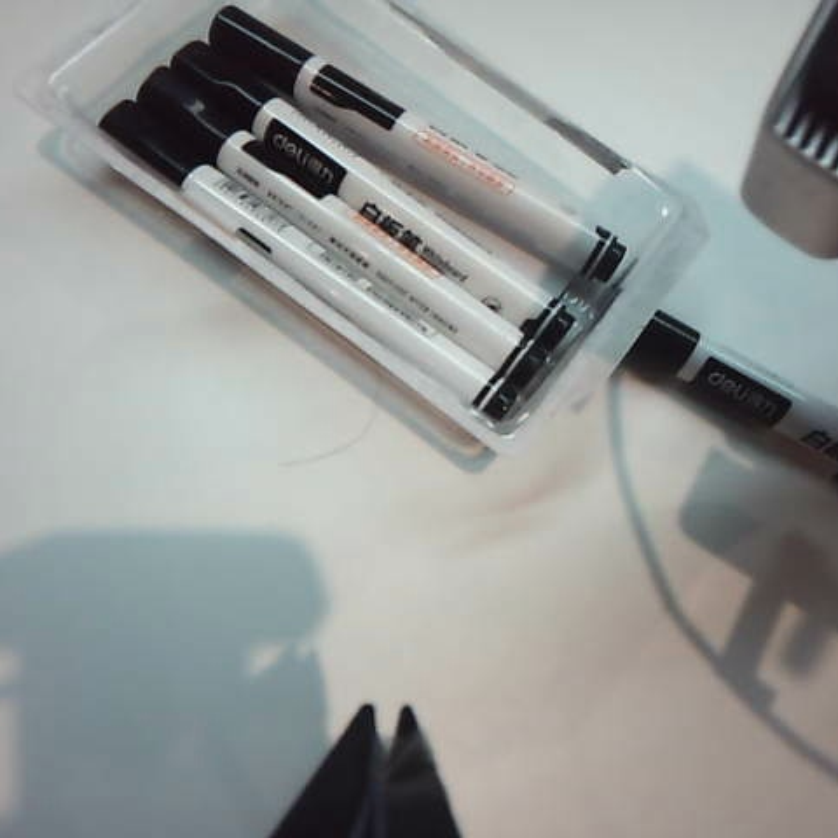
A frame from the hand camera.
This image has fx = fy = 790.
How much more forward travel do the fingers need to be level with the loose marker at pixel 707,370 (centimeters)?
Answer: 15
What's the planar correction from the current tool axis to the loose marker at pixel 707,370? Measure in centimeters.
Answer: right by 8, then down by 2
